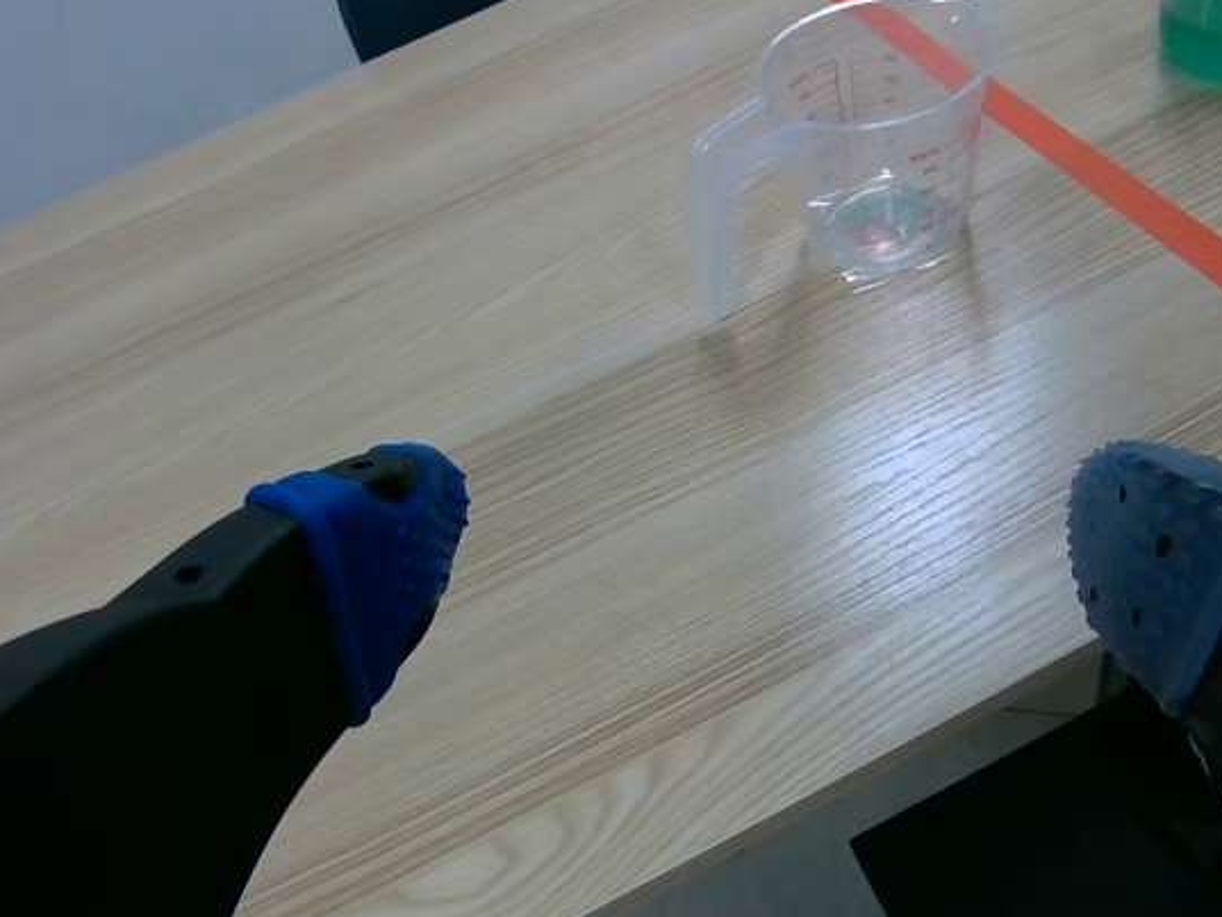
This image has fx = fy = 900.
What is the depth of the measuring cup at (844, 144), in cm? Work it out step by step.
Real size: about 11.2 cm
Endpoints: (692, 182), (979, 112)
Size in the image = sqrt((979 - 692)^2 + (182 - 112)^2) = 295 px
Distance = focal length * real size / size in the image = 900 * 11.2 / 295 = 34.2 cm
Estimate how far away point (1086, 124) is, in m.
0.42
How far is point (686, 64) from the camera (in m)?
0.53
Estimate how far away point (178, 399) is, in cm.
45.2
